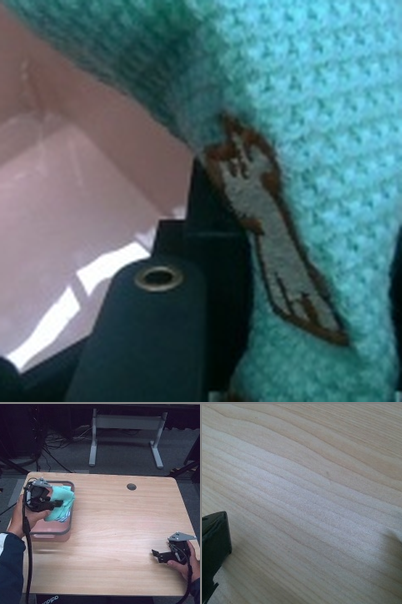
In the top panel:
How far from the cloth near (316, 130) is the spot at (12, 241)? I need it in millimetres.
237 millimetres
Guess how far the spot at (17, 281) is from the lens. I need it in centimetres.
27.6 centimetres
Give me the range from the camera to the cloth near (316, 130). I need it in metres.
0.074 metres
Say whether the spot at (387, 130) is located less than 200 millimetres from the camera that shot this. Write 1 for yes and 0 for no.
1
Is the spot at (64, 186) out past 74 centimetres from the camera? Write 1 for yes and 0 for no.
0
